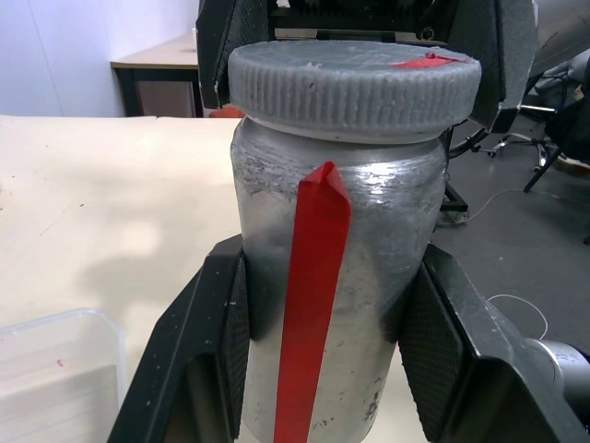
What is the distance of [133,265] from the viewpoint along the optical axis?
32.5 centimetres

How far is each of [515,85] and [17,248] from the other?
41.7cm

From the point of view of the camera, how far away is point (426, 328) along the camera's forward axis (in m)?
0.072

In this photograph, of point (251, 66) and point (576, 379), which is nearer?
point (251, 66)

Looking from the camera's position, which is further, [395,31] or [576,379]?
[576,379]

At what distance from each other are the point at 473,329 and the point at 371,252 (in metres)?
0.021

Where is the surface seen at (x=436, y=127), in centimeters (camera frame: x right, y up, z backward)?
(2.4, 1.6, -6.1)

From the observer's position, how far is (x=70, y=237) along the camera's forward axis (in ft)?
1.181

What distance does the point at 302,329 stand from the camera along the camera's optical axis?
2.89 inches

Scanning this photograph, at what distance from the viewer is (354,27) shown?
0.115 metres

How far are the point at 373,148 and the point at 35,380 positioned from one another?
273 millimetres

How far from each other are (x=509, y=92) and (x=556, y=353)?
0.341 m

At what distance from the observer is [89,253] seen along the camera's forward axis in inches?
13.33

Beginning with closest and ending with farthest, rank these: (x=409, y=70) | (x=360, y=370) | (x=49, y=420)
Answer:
1. (x=409, y=70)
2. (x=360, y=370)
3. (x=49, y=420)

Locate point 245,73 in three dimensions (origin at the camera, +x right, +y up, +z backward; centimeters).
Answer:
(-0.8, 2.6, -6.2)

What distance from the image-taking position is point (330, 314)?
0.236 ft

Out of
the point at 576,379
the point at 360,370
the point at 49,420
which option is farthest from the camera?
the point at 576,379

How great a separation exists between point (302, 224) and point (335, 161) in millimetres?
12

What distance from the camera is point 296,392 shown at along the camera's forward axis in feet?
0.273

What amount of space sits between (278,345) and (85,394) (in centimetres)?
20.7

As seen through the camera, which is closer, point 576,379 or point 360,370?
point 360,370

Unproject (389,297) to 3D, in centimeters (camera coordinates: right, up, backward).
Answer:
(1.9, -1.6, -7.4)

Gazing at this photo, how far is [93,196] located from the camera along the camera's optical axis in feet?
1.405
